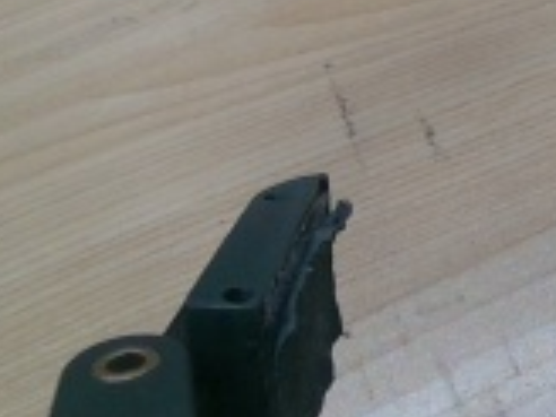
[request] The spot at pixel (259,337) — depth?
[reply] 7.5cm or so.
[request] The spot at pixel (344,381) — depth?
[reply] 18.4cm or so.
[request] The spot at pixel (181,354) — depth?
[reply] 7.4cm or so.
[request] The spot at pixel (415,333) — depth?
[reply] 18.3cm or so.
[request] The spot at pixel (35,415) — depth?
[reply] 20.8cm or so.
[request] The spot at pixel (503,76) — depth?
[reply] 20.5cm or so.
